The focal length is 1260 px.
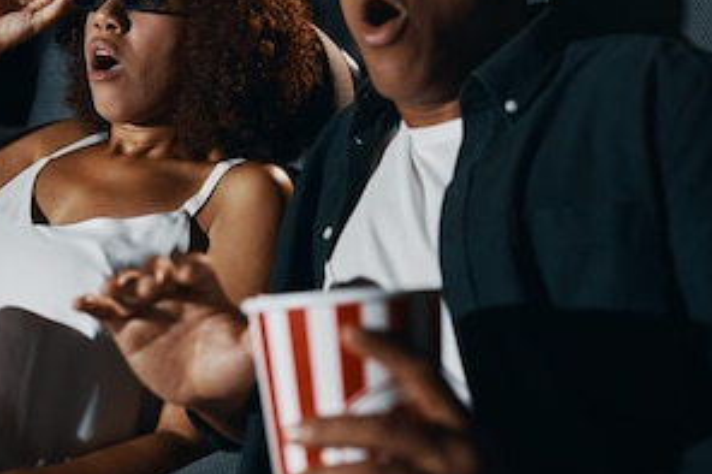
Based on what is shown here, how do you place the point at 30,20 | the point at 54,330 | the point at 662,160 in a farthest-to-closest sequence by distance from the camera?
the point at 30,20 → the point at 54,330 → the point at 662,160

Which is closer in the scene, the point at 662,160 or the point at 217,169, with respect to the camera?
the point at 662,160

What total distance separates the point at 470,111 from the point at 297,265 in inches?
11.0

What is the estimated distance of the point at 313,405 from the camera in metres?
0.75

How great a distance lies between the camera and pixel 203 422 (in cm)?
125

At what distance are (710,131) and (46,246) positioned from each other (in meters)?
0.79

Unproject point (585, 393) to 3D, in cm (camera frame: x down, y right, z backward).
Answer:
(12, 18, -99)

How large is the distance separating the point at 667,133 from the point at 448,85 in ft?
0.86

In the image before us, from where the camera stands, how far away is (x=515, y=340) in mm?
1009

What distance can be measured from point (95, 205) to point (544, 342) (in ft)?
2.25

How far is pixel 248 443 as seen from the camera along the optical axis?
3.85 feet

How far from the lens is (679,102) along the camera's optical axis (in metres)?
0.98

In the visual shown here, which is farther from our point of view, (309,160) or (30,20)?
(30,20)

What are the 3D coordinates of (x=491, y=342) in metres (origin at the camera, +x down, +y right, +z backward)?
(0.09, 0.11, -1.02)

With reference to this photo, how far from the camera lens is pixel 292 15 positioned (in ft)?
5.44

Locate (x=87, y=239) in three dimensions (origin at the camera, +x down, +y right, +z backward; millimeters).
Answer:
(3, -303, -1421)

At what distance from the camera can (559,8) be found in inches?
47.8

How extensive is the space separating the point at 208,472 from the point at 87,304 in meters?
0.34

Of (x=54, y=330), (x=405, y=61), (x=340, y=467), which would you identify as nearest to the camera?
(x=340, y=467)

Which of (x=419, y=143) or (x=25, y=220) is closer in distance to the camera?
(x=419, y=143)

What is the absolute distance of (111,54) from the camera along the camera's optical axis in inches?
60.3

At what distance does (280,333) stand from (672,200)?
36cm

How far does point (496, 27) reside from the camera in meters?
1.18
